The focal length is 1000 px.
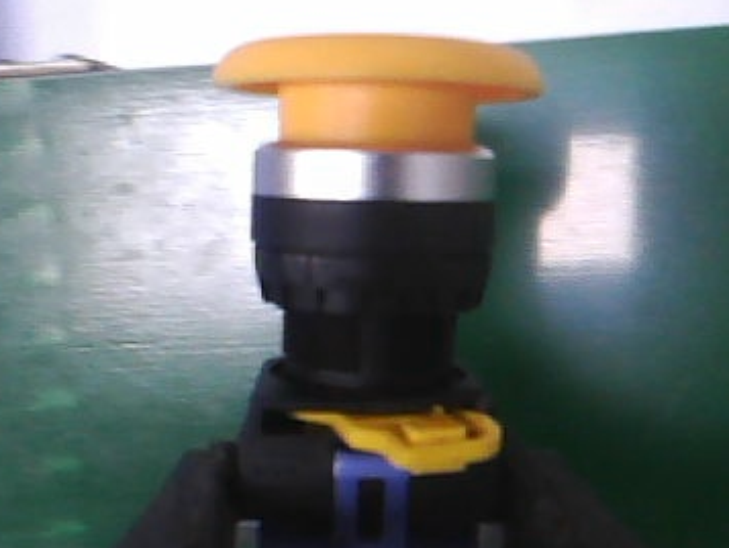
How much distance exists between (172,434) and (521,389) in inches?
3.19

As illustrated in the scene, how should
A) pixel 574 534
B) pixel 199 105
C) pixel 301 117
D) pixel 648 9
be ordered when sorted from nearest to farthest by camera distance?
pixel 574 534 < pixel 301 117 < pixel 199 105 < pixel 648 9

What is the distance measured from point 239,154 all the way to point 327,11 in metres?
0.085

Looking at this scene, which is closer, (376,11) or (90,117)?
(90,117)

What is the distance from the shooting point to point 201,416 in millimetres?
231

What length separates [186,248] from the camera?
22.9 centimetres

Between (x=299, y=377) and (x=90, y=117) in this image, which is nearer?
(x=299, y=377)

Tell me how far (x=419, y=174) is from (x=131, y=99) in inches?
5.20

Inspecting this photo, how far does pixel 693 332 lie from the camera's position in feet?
0.713

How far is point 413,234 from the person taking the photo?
4.45 inches

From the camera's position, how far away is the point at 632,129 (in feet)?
0.712

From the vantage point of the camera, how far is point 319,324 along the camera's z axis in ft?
0.388

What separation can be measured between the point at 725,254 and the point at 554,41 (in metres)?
0.059

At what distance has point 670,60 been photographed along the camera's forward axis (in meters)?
0.215

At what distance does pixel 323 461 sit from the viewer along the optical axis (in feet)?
0.369

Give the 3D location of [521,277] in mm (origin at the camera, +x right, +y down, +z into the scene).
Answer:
(35, 1, 222)

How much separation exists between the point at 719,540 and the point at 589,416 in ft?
0.128

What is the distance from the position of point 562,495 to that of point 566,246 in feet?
0.395

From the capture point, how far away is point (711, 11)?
280 mm

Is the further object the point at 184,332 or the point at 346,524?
the point at 184,332

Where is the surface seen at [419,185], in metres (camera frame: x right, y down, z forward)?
(0.006, -0.010, 0.113)

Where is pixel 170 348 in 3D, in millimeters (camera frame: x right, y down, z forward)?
(-45, 17, 231)

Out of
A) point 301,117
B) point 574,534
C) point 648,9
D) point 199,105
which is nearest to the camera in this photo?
point 574,534
